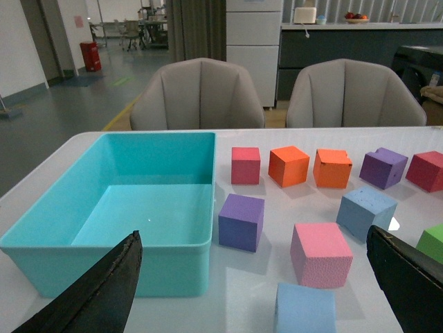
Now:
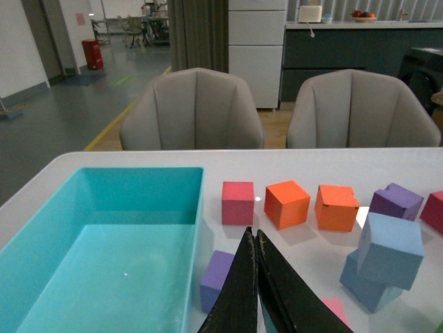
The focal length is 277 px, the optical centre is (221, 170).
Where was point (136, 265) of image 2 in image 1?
[158, 214]
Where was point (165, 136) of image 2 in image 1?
[171, 120]
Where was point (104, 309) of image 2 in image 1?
hidden
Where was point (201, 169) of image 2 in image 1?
[214, 134]
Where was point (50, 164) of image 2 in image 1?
[68, 141]
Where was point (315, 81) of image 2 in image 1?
[311, 69]
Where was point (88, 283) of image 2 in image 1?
[118, 227]
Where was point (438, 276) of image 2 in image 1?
[420, 218]
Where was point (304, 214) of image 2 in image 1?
[304, 174]
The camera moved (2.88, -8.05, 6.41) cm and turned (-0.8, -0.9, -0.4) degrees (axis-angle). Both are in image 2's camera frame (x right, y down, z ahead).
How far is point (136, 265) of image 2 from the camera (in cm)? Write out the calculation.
In image 1: (158, 214)
Lens distortion: small
With the camera's turn undone = (158, 214) rotated by (0.8, 0.9, 0.4) degrees = (162, 209)
Shift in y = 209 - 265 = -56 px
Pixels from centre = 209 - 170 = 39 px
Depth = (focal length * move down - pixels from centre * move ahead) / shift = (277 * (-8.05) - 39 * 6.41) / (-56) = (-2229.85 - 249.99) / (-56) = -2479.84 / (-56) = 44.3 cm
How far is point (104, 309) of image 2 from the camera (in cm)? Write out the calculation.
In image 1: hidden, so can't triangulate
Estimated depth ~ 37.6 cm
